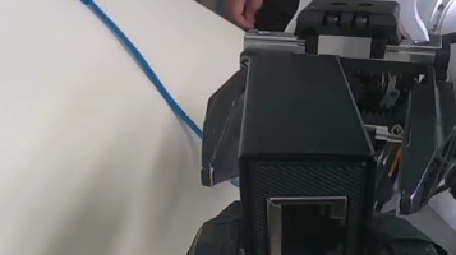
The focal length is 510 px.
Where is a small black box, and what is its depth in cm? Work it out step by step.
Position in the image: (307, 154)
Edges: (244, 232), (364, 232)
Size in pixels = 364 − 244 = 120 px
Real size ≈ 1.9 cm
Depth = focal length × real size ÷ size in pixels = 510 × 1.9 ÷ 120 = 8.1 cm
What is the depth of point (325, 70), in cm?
10.1
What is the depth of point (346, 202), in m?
0.077
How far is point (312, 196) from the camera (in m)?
0.077
